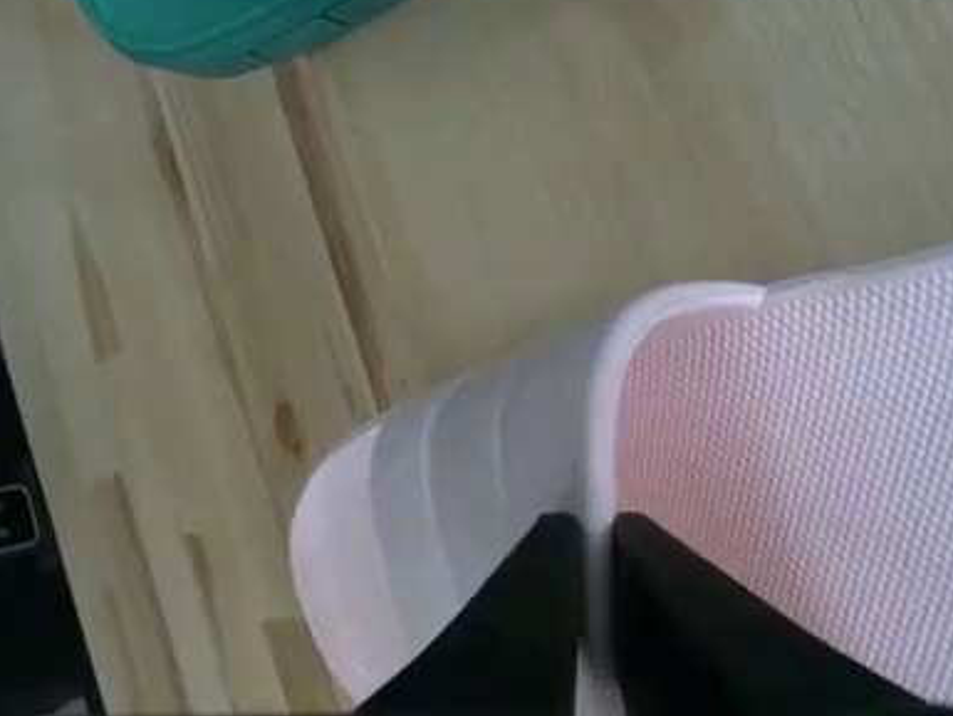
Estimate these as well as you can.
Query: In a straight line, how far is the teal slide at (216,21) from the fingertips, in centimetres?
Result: Around 18.6 cm
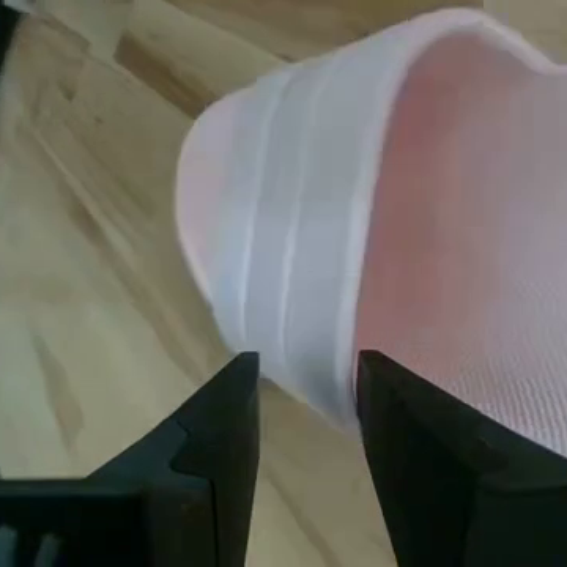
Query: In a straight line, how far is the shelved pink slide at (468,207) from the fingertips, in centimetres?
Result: Around 7.3 cm
